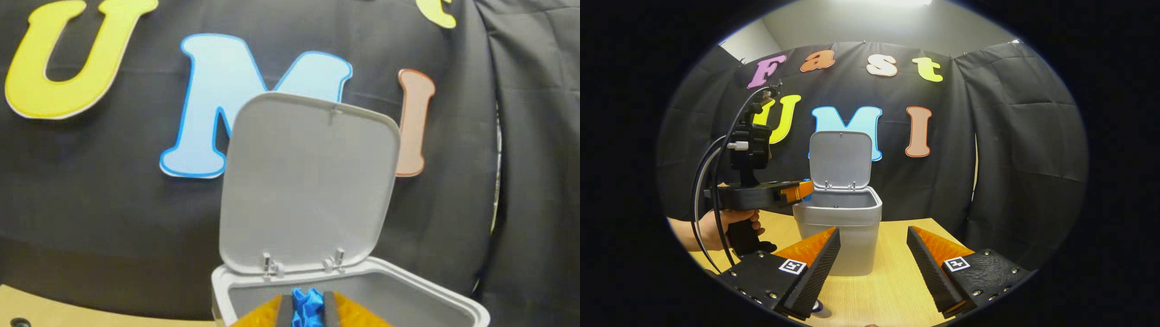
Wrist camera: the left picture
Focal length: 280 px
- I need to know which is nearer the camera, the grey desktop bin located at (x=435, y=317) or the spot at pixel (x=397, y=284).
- The grey desktop bin located at (x=435, y=317).
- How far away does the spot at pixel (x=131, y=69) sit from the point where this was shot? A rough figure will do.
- 500 mm.
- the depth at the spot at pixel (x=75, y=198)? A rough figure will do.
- 461 mm.
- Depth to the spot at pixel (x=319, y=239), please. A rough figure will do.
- 329 mm.
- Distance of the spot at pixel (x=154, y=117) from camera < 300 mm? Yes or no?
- No.
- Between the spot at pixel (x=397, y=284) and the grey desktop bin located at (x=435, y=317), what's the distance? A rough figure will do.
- 76 mm.
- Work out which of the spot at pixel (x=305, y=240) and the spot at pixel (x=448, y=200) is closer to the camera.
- The spot at pixel (x=305, y=240).
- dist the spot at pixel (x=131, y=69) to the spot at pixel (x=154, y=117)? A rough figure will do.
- 144 mm.
